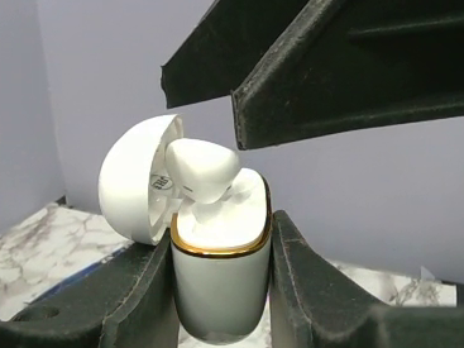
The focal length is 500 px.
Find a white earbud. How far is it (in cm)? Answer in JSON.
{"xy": [202, 167], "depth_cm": 11.4}
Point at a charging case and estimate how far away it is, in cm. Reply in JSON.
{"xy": [223, 237], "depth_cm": 10.3}
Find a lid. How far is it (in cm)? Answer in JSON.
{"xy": [138, 198], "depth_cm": 10.0}
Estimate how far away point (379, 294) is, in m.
0.673
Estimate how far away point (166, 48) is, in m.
0.772
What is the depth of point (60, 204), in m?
0.960
